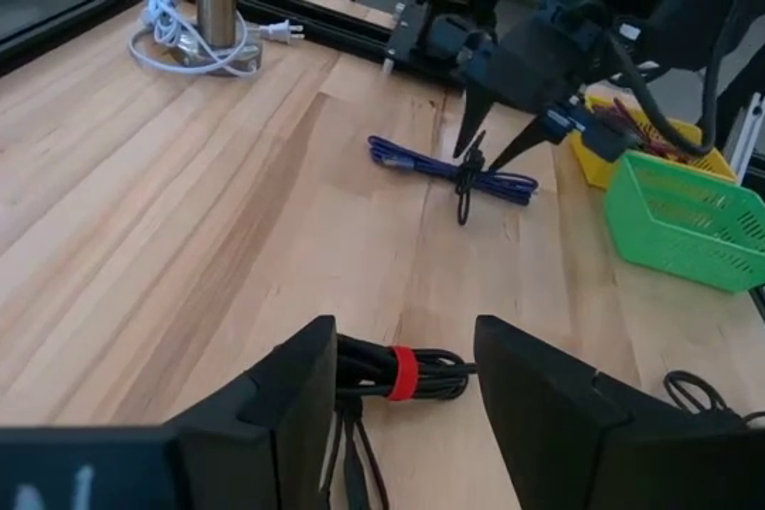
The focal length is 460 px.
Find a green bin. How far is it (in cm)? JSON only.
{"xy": [665, 225], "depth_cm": 39.0}
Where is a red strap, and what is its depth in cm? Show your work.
Pixel: (407, 376)
Endpoints: (402, 399), (406, 347)
Size in pixels = √((406 - 402)² + (399 - 347)²) = 52 px
True size ≈ 2.9 cm
Depth = focal length · true size / size in pixels = 460 · 2.9 / 52 = 25.7 cm
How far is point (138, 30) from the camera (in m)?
0.50
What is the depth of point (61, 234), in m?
0.30
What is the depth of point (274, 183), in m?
0.39
